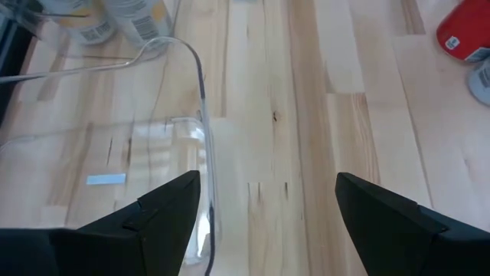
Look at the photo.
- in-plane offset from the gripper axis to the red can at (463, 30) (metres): right 0.22; up 0.08
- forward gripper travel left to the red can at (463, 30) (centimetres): 19
